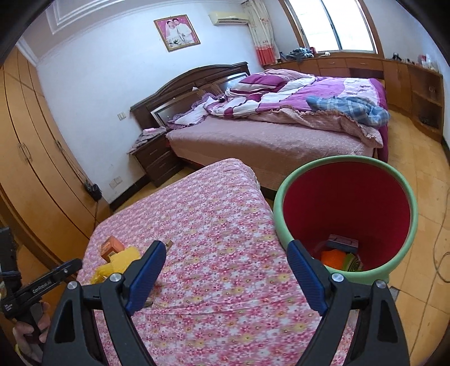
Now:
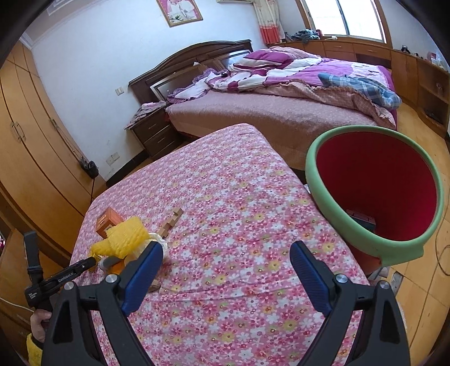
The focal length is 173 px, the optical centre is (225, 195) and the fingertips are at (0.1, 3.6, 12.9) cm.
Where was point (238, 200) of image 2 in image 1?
[216, 235]
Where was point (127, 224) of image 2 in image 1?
[127, 252]
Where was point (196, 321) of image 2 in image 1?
[178, 330]
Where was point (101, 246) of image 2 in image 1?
[105, 269]
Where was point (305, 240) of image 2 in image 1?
[265, 271]
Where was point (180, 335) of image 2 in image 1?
[166, 341]
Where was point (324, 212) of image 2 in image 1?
[284, 247]
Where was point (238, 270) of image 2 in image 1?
[211, 293]
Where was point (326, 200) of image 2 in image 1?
[285, 236]
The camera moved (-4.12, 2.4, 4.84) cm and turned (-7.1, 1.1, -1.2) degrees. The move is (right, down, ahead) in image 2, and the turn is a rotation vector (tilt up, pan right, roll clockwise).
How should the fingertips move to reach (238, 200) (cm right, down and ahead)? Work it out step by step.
Match in image 1: (216, 235)
Lens distortion: small
Corrected for the turn = (216, 235) rotated by (7.1, -1.1, 1.2) degrees = (212, 213)
Disparity in x = 212 - 238 = -26 px
Pixels from centre = 212 - 225 = -13 px
Depth = (focal length * move right - pixels from centre * move ahead) / disparity = (173 * (-4.12) - (-13) * 4.84) / (-26) = (-712.76 - (-62.92)) / (-26) = -649.84 / (-26) = 25.0 cm
Right of the camera = (x - centre x) * depth / focal length = (238 - 225) * 25.0 / 173 = 1.9 cm
Down from the camera = (y - centre y) * depth / focal length = (200 - 195) * 25.0 / 173 = 0.7 cm
From the fingertips = (right, down, depth) - fingertips = (1.9, 0.7, 25.0) - (0.1, 3.6, 12.9) = (1.8, -2.9, 12.1) cm
Would closing now pinch that exact spot? no
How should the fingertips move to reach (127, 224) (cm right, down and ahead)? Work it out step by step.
Match in image 1: (127, 252)
Lens distortion: too large to triangulate
Depth by eye: about 21.7 cm
Right of the camera: about -14.0 cm
Down from the camera: about 4.1 cm
From the fingertips = (right, down, depth) - fingertips = (-14.0, 4.1, 21.7) - (0.1, 3.6, 12.9) = (-14.1, 0.5, 8.8) cm
Would closing now pinch that exact spot? no
